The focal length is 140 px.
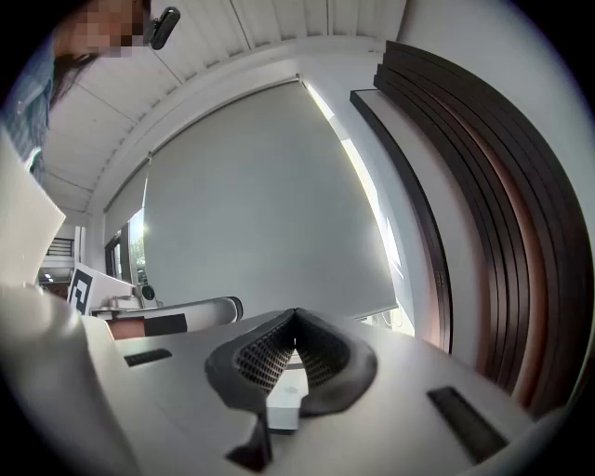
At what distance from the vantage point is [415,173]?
372mm

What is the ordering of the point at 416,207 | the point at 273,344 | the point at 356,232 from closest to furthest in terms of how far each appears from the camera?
the point at 273,344 < the point at 416,207 < the point at 356,232

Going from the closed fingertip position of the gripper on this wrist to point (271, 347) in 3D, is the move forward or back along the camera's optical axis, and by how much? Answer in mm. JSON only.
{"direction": "back", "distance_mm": 31}

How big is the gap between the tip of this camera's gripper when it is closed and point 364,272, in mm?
523

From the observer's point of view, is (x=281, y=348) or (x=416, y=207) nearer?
(x=281, y=348)

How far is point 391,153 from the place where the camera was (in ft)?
1.49

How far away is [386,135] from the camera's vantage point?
1.432 feet

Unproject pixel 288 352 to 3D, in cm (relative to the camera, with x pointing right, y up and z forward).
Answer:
(-0.7, -9.2, 9.4)

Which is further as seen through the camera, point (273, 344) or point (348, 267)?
point (348, 267)

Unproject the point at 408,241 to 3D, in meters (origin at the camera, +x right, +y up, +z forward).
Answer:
(0.419, -0.013, 0.447)

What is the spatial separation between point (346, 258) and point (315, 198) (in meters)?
0.30

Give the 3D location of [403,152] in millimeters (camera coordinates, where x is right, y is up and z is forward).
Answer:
(384, 312, 390)

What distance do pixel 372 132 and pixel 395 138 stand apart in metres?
0.16

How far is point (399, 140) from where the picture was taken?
1.300 ft

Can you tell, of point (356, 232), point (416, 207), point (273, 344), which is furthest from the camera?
point (356, 232)

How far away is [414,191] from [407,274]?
31.5cm

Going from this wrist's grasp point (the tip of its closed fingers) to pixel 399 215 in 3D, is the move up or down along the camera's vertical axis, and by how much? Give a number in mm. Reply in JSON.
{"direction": "up", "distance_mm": 140}

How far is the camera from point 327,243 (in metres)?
0.58

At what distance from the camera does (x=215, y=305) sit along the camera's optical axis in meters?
0.10

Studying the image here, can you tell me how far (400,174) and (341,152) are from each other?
32.0 centimetres

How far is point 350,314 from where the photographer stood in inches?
20.50

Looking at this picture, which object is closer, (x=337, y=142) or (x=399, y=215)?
(x=399, y=215)

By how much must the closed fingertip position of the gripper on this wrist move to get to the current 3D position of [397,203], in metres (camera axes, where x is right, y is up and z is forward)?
(0.396, 0.188, 0.363)

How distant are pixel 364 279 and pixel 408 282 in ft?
0.58

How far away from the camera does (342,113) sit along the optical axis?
588 mm

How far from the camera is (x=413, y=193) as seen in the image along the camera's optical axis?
41.4 centimetres

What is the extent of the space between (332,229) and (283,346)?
1.773 feet
